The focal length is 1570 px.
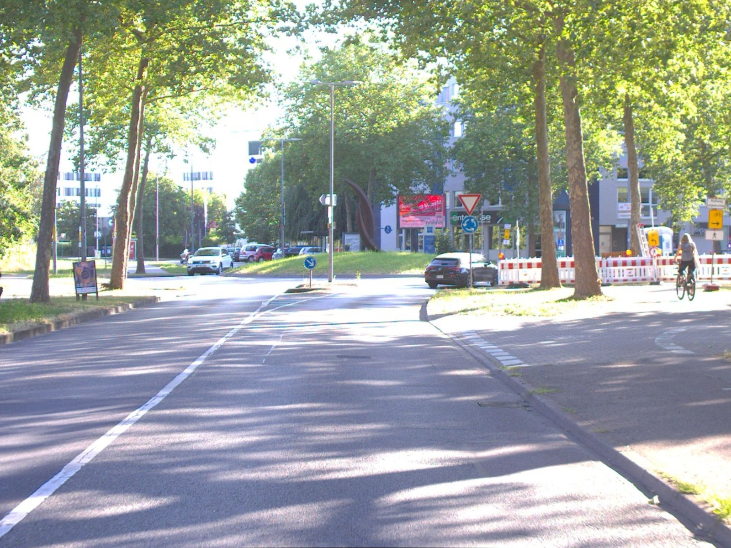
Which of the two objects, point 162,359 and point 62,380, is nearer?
point 62,380

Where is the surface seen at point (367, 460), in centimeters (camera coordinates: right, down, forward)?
(1, 133, 1126)

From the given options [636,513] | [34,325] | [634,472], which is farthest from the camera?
[34,325]

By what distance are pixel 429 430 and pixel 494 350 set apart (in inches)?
408

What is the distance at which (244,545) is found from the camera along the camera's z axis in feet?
26.2

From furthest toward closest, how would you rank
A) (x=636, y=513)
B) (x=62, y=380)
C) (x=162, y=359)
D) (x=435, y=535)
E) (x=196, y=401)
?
(x=162, y=359)
(x=62, y=380)
(x=196, y=401)
(x=636, y=513)
(x=435, y=535)

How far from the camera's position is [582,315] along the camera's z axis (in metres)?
32.1

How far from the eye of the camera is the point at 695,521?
30.1 ft

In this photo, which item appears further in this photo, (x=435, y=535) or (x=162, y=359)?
(x=162, y=359)

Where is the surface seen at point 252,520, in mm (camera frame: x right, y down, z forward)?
(-623, 1359, 8668)

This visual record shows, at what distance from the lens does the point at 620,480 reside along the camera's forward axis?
10607mm

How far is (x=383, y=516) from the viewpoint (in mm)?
8786

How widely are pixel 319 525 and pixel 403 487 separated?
1.60 m

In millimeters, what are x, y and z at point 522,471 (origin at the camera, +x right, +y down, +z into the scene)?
(1106, 1377, 11015)

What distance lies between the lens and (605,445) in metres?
12.5

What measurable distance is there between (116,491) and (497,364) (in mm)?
12029

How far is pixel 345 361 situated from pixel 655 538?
1268cm

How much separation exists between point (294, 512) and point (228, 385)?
27.3 feet

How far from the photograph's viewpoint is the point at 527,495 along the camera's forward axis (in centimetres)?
976

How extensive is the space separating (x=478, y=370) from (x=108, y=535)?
12328mm

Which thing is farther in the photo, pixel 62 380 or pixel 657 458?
pixel 62 380

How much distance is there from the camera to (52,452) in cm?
1130

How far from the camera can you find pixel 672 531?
8572 mm
